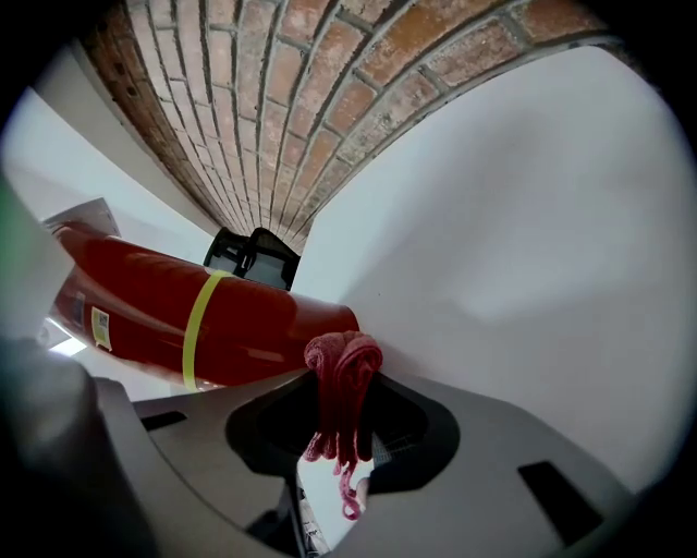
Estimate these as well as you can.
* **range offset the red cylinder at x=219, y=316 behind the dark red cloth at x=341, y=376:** 2.1 centimeters.
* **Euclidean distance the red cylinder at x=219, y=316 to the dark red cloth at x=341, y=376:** 10.0 centimeters.
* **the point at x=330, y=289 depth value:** 28.0 centimeters.
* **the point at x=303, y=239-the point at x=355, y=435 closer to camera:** The point at x=355, y=435.
